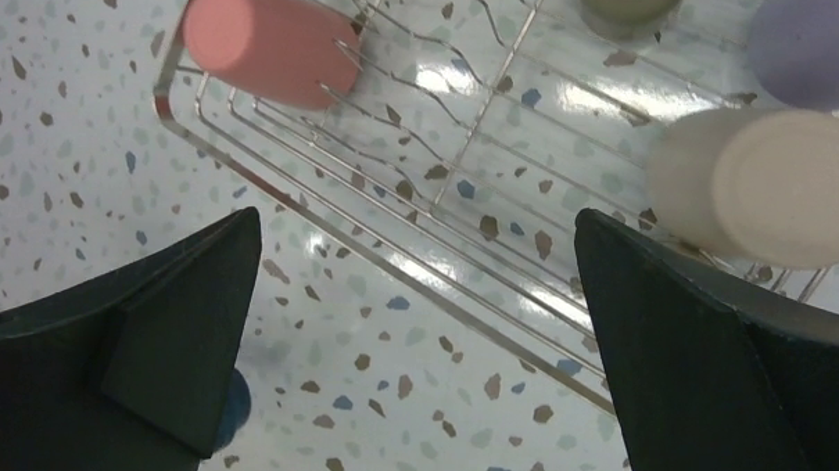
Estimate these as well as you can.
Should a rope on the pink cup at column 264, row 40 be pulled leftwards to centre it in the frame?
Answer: no
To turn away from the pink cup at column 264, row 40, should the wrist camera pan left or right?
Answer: right
